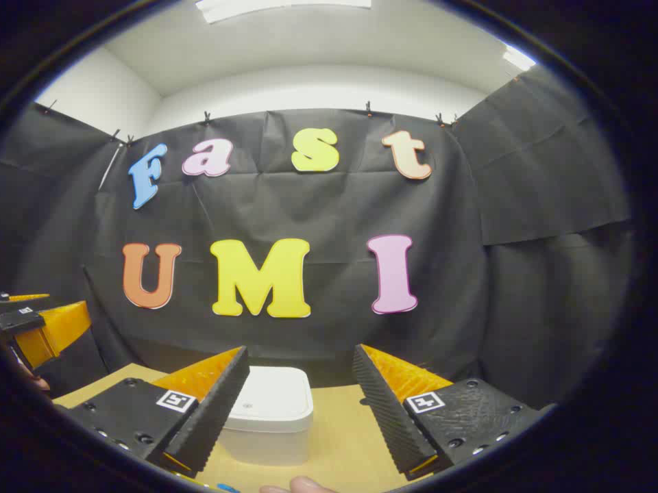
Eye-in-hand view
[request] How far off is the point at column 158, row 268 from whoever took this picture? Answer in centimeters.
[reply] 62 cm
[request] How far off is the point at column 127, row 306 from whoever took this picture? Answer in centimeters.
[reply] 55 cm
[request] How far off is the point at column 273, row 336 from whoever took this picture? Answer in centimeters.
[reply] 63 cm
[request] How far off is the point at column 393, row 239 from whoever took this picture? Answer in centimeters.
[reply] 72 cm
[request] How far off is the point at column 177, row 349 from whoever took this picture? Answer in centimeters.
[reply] 56 cm
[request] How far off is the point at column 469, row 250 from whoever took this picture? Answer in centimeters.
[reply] 72 cm
